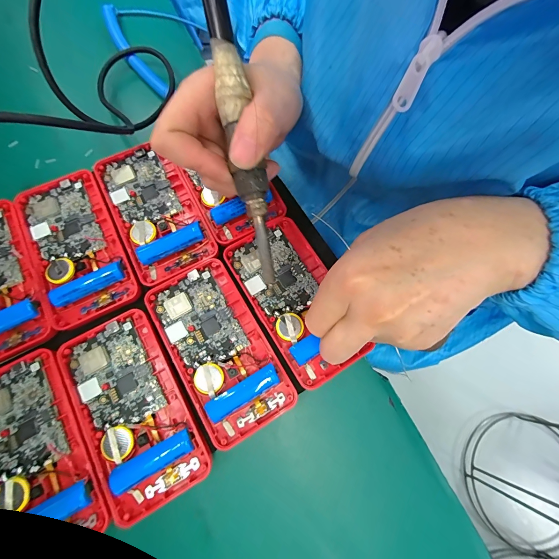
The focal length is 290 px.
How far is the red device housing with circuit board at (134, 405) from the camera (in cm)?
19.4
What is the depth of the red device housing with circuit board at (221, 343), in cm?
20.7
